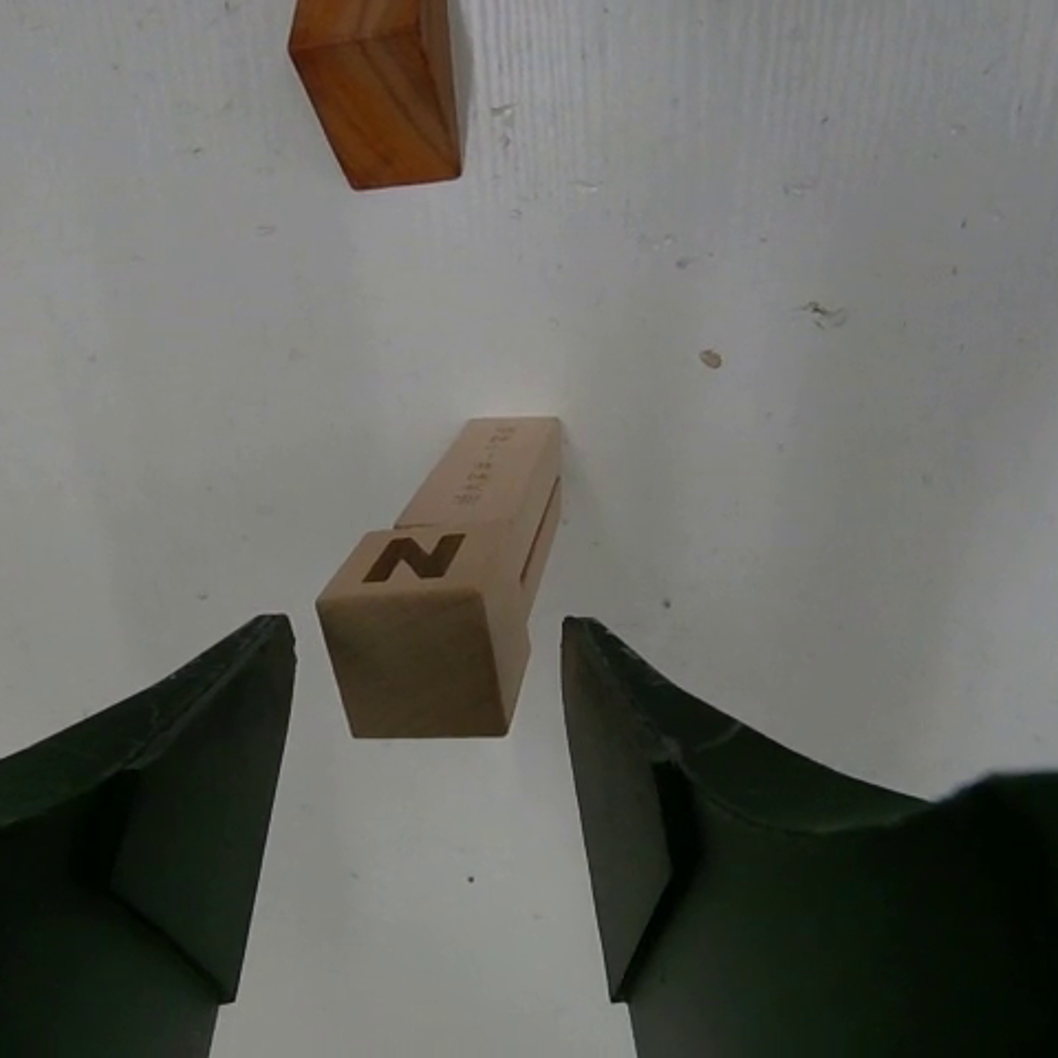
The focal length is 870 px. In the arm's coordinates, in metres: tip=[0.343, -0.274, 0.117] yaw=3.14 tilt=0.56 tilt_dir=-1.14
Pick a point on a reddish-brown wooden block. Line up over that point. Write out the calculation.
Reddish-brown wooden block: at (371, 60)
Where the gripper would land: (419, 635)
Gap right in the image: about -0.031 m
Gap up in the image: about 0.098 m
Image right, in the arm's axes = (cos(yaw), sin(yaw)) = (cos(3.14), sin(3.14)) = (-1.000, 0.002)
Image up, in the arm's axes = (-sin(yaw), cos(yaw)) = (-0.002, -1.000)
Move = gap right * image right + gap up * image up = -0.031 * (-1.000, 0.002) + 0.098 * (-0.002, -1.000) = (0.031, -0.098) m
Target = tip + move = (0.343, -0.274) + (0.031, -0.098) = (0.374, -0.372) m
Distance to move = sqrt(0.031^2 + (-0.098)^2) = 0.103 m
Lined up before moving (within 0.02 m)? 0.103 >= 0.02, so no
